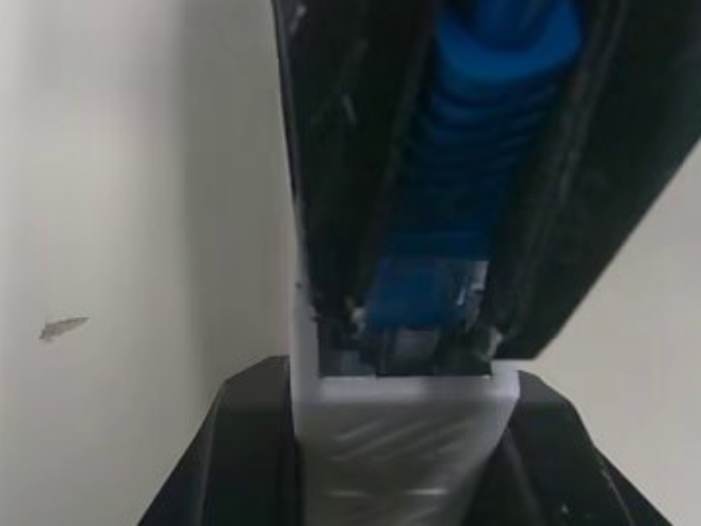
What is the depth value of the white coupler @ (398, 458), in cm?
Roughly 7.6 cm
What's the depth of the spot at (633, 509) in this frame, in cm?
Roughly 6.6 cm
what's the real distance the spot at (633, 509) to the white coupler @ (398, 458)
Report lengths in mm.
Roughly 22 mm
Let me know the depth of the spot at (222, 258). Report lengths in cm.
Roughly 11.3 cm
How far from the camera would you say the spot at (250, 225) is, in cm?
Roughly 11.7 cm
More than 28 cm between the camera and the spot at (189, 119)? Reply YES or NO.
NO
